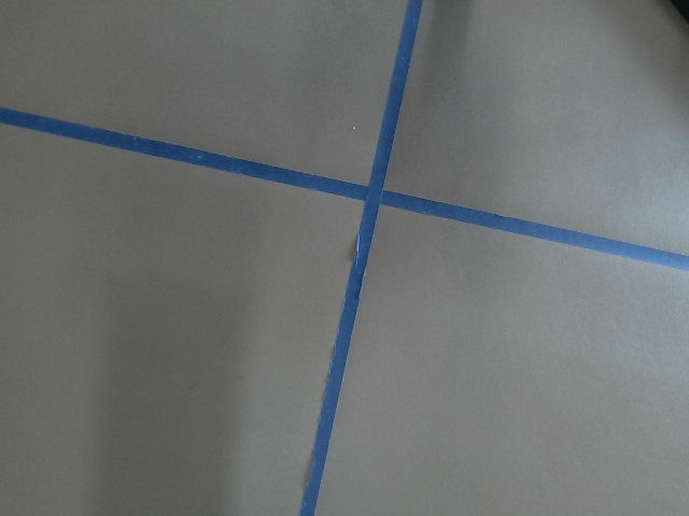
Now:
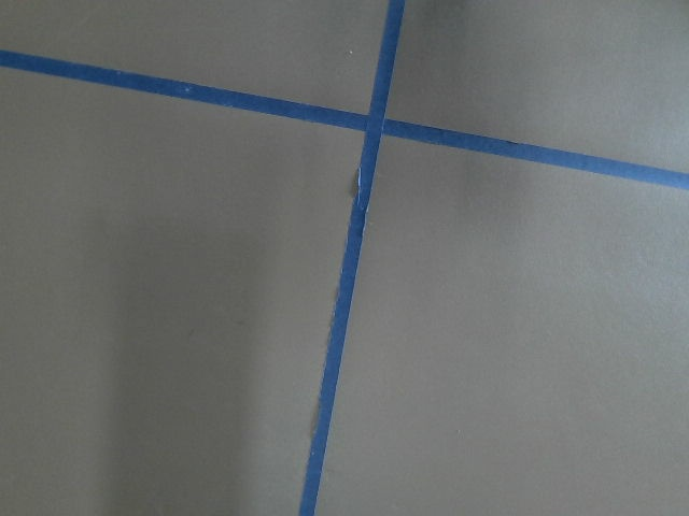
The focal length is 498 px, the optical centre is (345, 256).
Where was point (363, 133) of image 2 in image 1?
[363, 203]
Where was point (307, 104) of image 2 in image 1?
[311, 174]
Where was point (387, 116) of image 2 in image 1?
[385, 188]
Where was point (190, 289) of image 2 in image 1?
[193, 344]
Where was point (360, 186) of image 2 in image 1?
[358, 251]
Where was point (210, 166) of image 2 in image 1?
[218, 228]
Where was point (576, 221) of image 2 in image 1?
[556, 290]
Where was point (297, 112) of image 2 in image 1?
[302, 181]
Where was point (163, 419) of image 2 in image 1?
[161, 469]
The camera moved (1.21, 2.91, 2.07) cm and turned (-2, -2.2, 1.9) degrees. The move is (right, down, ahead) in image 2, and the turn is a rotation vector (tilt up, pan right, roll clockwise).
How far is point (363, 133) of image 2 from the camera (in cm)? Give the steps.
Same point in image 1: (363, 203)
Lens distortion: small
Corrected for the turn = (363, 203) rotated by (2, 2.2, -1.9) degrees = (380, 184)
Shift in y = 184 - 133 = 51 px
Pixels from centre = 184 - 256 = -72 px
Depth = (focal length * move down - pixels from centre * move ahead) / shift = (498 * 2.91 - (-72) * 2.07) / 51 = (1449.18 - (-149.04)) / 51 = 1598.22 / 51 = 31.3 cm
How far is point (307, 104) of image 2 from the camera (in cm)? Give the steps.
Same point in image 1: (311, 174)
Lens distortion: small
Corrected for the turn = (311, 174) rotated by (2, 2.2, -1.9) degrees = (327, 157)
Shift in y = 157 - 104 = 53 px
Pixels from centre = 157 - 256 = -99 px
Depth = (focal length * move down - pixels from centre * move ahead) / shift = (498 * 2.91 - (-99) * 2.07) / 53 = (1449.18 - (-204.93)) / 53 = 1654.11 / 53 = 31.2 cm
